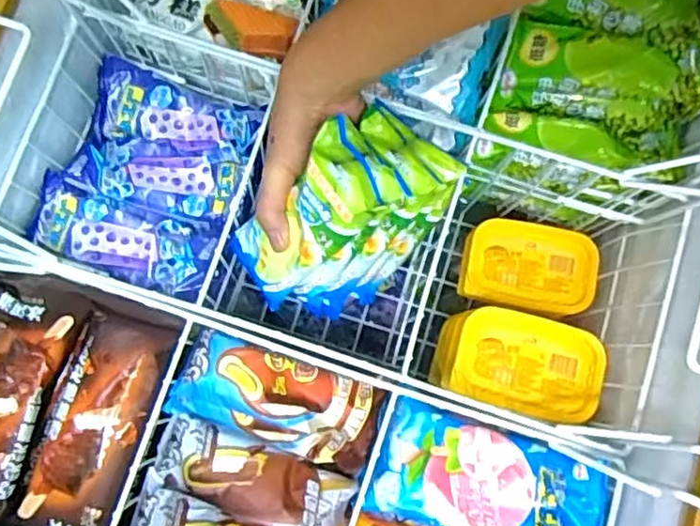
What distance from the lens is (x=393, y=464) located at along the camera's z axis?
0.52 meters

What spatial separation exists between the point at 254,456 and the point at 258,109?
12.71 inches

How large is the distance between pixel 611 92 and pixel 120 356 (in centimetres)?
47.7

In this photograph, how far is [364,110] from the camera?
19.79 inches

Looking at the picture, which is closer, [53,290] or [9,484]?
[9,484]

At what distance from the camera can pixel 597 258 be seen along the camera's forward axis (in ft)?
2.17

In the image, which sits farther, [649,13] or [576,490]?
[649,13]

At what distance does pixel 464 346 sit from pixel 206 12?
38.1 cm

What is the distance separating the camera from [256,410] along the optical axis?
0.55 meters

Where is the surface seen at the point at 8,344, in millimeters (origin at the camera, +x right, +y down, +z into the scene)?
(-280, 67, 527)

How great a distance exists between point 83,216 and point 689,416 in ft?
1.65

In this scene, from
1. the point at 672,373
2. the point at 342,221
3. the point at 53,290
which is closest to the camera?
the point at 342,221

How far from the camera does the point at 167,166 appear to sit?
60.5cm

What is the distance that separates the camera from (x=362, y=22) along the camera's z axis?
419 mm

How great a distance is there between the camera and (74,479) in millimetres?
502

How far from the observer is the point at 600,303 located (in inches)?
25.60

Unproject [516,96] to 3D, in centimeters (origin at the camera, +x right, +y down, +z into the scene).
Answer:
(15.4, -15.5, 62.2)

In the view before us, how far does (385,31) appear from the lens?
1.365 ft

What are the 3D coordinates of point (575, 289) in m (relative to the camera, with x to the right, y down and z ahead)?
(0.221, 0.026, 0.664)

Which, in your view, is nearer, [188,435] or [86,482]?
[86,482]

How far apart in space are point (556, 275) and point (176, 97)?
15.99 inches

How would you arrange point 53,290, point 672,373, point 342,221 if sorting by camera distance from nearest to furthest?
1. point 342,221
2. point 672,373
3. point 53,290

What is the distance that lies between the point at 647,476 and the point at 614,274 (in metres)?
0.20
